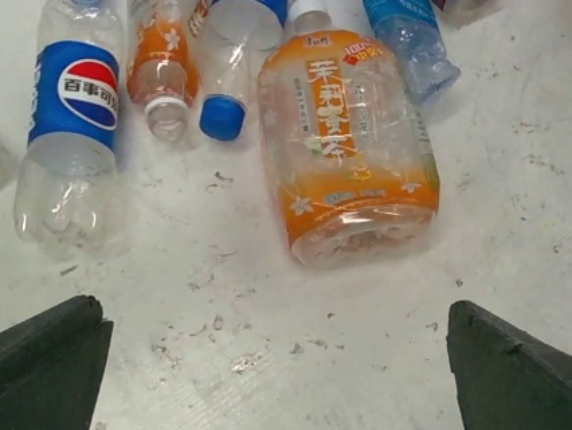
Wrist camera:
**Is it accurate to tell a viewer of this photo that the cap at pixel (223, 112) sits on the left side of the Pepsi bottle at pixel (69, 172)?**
no

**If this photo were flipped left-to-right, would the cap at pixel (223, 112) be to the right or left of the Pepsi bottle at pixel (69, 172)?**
left

